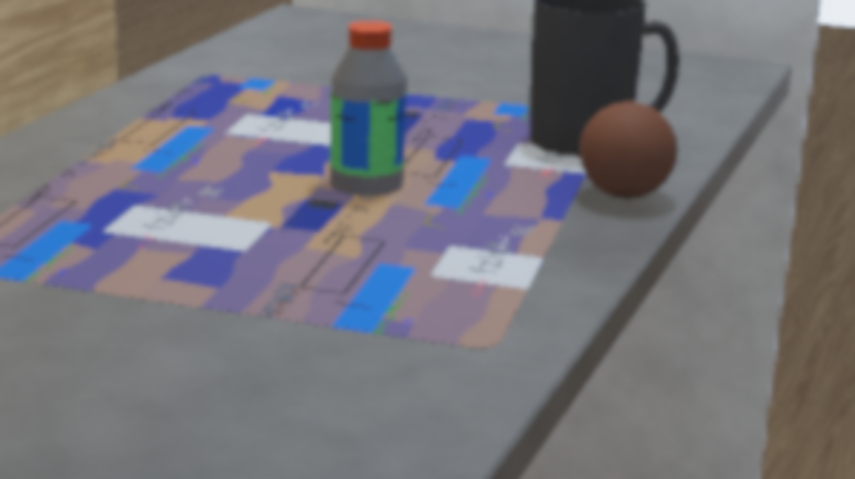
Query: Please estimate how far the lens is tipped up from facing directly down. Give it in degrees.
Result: 68
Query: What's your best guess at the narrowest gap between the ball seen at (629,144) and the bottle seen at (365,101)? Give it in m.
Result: 0.121
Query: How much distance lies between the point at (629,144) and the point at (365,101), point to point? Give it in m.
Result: 0.180
